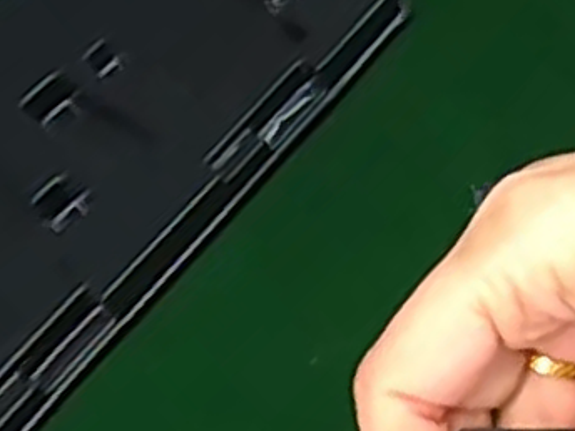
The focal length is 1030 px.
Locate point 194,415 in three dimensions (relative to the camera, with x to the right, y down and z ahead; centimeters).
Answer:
(-2.2, 5.1, 28.6)

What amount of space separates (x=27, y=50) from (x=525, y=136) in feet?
0.548

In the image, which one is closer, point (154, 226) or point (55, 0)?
point (154, 226)

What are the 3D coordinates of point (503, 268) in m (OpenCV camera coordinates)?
(0.037, 0.009, 0.176)

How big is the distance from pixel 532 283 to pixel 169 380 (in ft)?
0.452

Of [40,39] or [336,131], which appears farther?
[40,39]

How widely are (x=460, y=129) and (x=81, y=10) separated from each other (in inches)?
5.38

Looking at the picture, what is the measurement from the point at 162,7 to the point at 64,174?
2.62 inches

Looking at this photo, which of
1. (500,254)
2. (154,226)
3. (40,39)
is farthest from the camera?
(40,39)

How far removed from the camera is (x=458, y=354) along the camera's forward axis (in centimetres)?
18.4

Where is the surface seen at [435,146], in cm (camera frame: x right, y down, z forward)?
(4.5, -2.1, 31.5)

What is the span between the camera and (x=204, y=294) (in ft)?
0.973

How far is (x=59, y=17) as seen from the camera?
1.202 feet

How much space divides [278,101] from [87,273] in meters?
0.071

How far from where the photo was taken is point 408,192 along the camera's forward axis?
307 millimetres

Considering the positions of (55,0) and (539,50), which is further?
(55,0)

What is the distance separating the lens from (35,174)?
0.331m

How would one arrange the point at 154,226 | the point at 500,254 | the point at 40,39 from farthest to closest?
the point at 40,39, the point at 154,226, the point at 500,254

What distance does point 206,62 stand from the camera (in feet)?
1.100

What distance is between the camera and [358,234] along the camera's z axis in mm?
300

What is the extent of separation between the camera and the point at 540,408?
0.209 meters

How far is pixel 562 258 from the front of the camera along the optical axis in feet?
0.563
